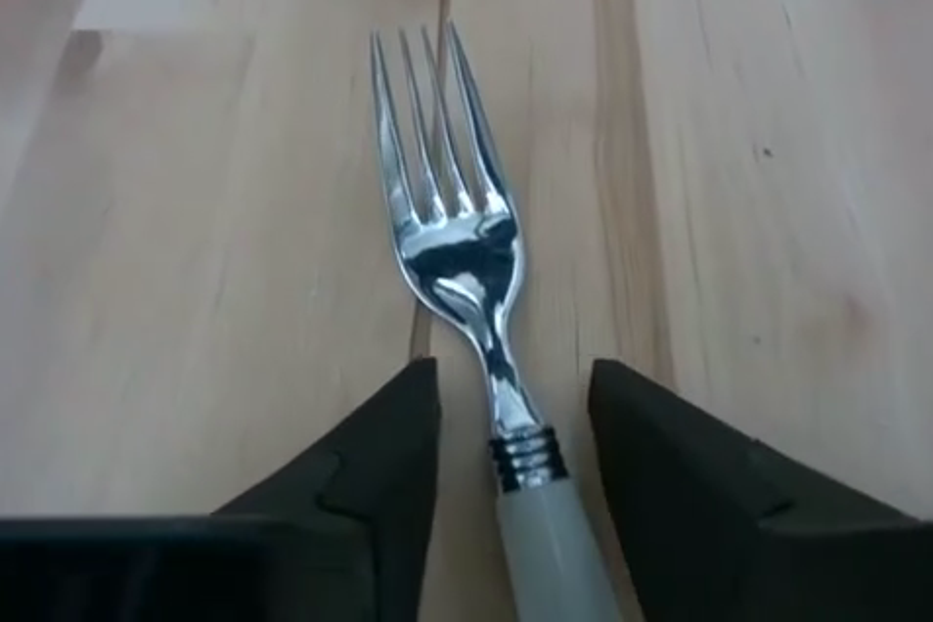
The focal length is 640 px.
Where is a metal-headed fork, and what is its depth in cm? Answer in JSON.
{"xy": [456, 237], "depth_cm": 8.9}
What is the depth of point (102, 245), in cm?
8.8
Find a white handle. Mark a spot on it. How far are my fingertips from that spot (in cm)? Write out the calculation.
Where the fingertips would meet: at (518, 386), depth ≈ 11.0 cm
White handle: at (560, 581), depth ≈ 7.2 cm
Ahead = object depth - fingertip depth = 7.2 - 11.0 = -3.8 cm
Right of the fingertips ≈ 0.1 cm
Down from the fingertips ≈ 1.6 cm
Distance = √(ahead² + right² + down²) = √((-3.8)² + 0.1² + 1.6²) = 4.1 cm
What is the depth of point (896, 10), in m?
0.102
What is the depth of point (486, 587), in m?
0.076
